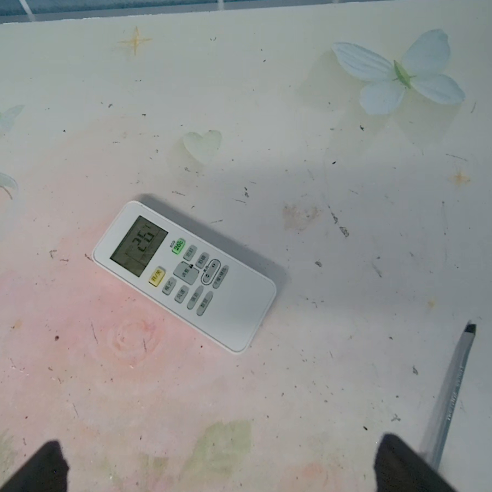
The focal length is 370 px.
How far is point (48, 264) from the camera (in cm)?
29.1
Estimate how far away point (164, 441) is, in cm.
24.2
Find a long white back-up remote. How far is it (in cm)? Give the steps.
Pixel: (182, 273)
Endpoints: (110, 225), (261, 322)
Size in pixels = √((261 - 110)² + (322 - 225)²) = 179 px
Real size ≈ 13.0 cm
Distance from the camera = focal length · real size / size in pixels = 370 · 13.0 / 179 = 26.9 cm
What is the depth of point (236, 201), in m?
0.30
